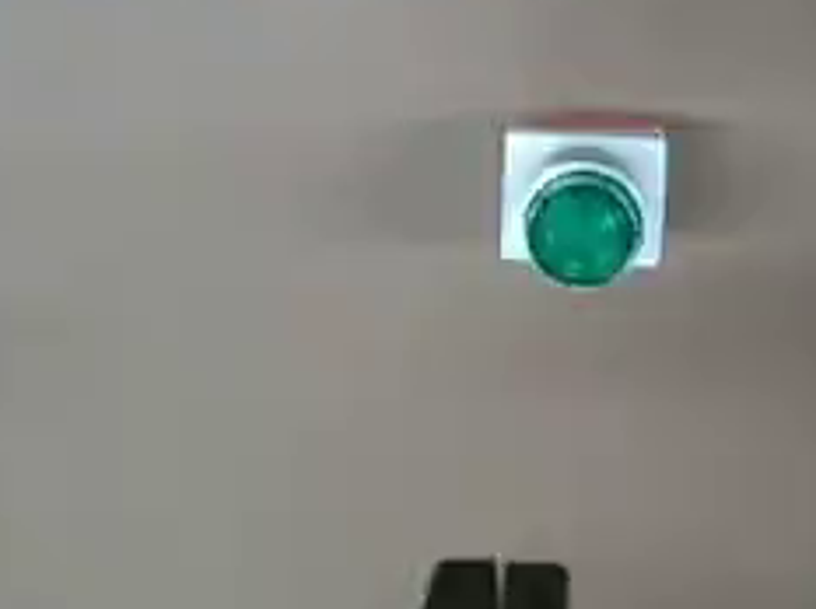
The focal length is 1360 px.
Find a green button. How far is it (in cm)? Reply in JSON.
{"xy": [583, 218], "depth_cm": 28.9}
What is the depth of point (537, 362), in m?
0.36
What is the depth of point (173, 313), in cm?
36.2
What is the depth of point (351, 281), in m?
0.36
